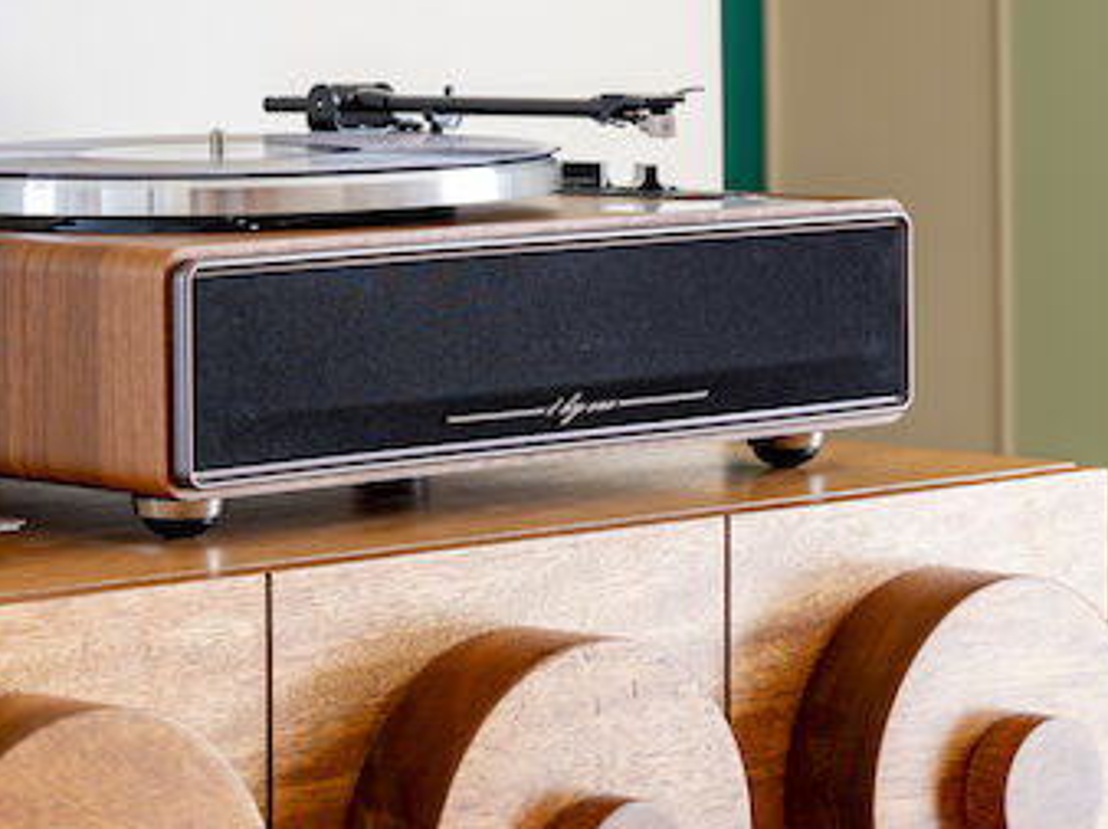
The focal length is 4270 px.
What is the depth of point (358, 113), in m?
2.18
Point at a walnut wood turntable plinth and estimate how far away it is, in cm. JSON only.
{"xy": [385, 342], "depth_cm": 186.9}
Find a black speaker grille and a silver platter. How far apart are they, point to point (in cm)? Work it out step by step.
Black speaker grille: pixel (539, 342), depth ≈ 193.2 cm
Silver platter: pixel (214, 178), depth ≈ 186.0 cm
Offset in the image plane ≈ 16.2 cm
Depth offset = 193.2 − 186.0 = 7.2 cm
Total distance = √(offset in the image plane² + depth offset²) = √(16.2² + 7.2²) = 17.7 cm
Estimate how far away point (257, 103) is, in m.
2.43
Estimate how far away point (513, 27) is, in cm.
257.5
